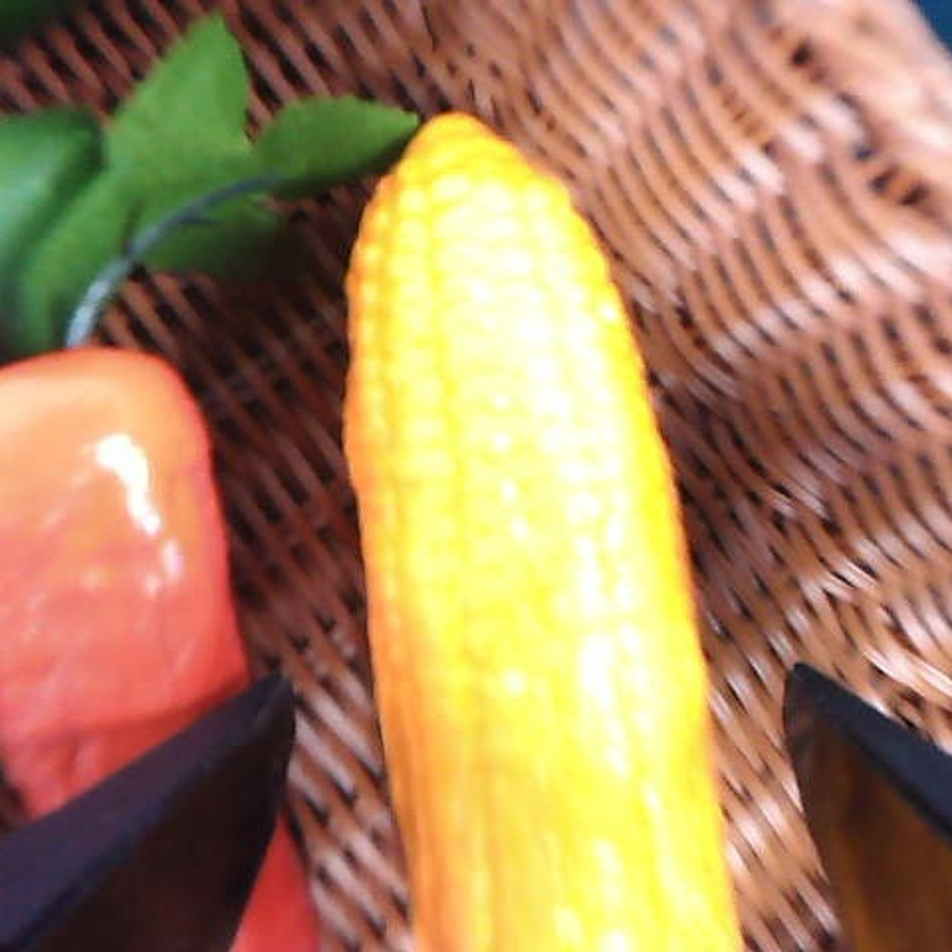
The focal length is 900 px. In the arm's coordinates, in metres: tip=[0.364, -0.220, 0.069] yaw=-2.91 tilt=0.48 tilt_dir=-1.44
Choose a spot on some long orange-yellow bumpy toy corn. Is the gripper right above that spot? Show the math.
Long orange-yellow bumpy toy corn: pixel (538, 663)
Going straight down, the gripper lands at: (549, 693)
Gap right in the picture: about -0.002 m
Gap up in the picture: about 0.005 m
Picture right, in the arm's axes = (cos(yaw), sin(yaw)) = (cos(-2.91), sin(-2.91)) = (-0.973, -0.230)
Picture up, in the arm's axes = (-sin(yaw), cos(yaw)) = (0.230, -0.973)
Move = gap right * picture right + gap up * picture up = -0.002 * (-0.973, -0.230) + 0.005 * (0.230, -0.973) = (0.003, -0.004) m
Target = tip + move = (0.364, -0.220) + (0.003, -0.004) = (0.367, -0.224) m
Distance to move = sqrt(0.003^2 + (-0.004)^2) = 0.005 m
Lined up (within 0.02 m)? 0.005 < 0.02, so yes
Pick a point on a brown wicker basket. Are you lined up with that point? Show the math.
Brown wicker basket: pixel (905, 365)
Going straight down, the gripper lands at: (549, 693)
Gap right in the picture: about 0.053 m
Gap up in the picture: about 0.046 m
Picture right, in the arm's axes = (cos(yaw), sin(yaw)) = (cos(-2.91), sin(-2.91)) = (-0.973, -0.230)
Picture up, in the arm's axes = (-sin(yaw), cos(yaw)) = (0.230, -0.973)
Move = gap right * picture right + gap up * picture up = 0.053 * (-0.973, -0.230) + 0.046 * (0.230, -0.973) = (-0.041, -0.057) m
Target = tip + move = (0.364, -0.220) + (-0.041, -0.057) = (0.323, -0.277) m
Distance to move = sqrt((-0.041)^2 + (-0.057)^2) = 0.070 m
Lined up (within 0.02 m)? 0.070 >= 0.02, so no
